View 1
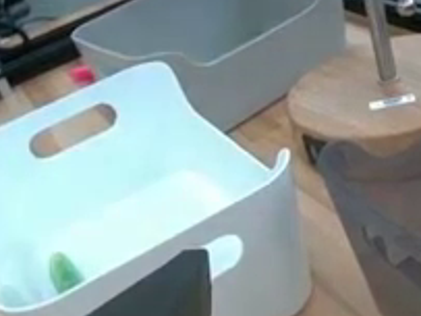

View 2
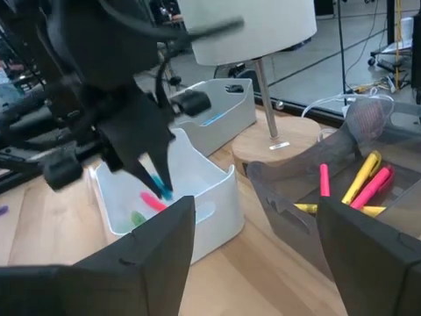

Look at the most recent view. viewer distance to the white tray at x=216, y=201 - 28.9 cm
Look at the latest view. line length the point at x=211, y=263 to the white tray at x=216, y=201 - 7.4 cm
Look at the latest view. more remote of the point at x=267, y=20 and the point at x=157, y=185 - The point at x=157, y=185
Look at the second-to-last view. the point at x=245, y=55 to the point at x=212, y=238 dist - 24.4 cm
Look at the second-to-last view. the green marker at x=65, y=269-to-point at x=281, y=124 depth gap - 8.7 cm
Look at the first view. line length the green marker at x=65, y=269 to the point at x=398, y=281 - 21.9 cm
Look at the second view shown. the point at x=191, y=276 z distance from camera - 30.3 cm
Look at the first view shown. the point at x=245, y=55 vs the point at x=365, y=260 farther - The point at x=245, y=55
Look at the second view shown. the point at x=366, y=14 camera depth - 484.1 cm
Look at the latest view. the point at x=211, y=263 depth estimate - 30.8 cm
